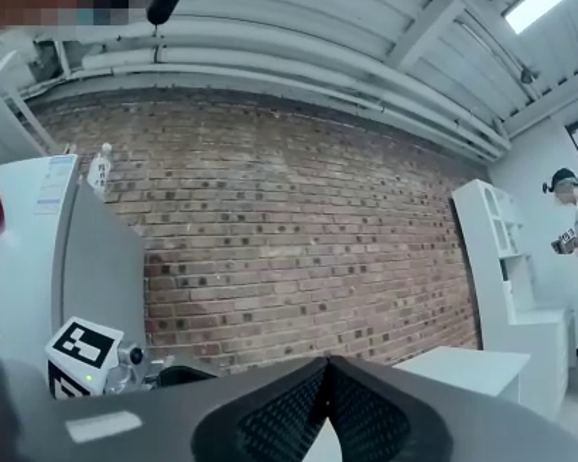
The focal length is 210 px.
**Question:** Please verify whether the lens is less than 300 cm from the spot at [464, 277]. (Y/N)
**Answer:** Y

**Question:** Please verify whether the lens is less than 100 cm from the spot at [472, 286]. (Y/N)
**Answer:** N

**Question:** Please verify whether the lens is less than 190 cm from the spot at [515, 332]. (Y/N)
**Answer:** Y

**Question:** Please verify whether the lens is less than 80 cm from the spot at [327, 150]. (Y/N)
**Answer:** N

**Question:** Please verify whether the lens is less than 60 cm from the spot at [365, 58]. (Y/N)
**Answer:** N

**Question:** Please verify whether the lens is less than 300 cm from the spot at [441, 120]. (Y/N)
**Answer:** Y

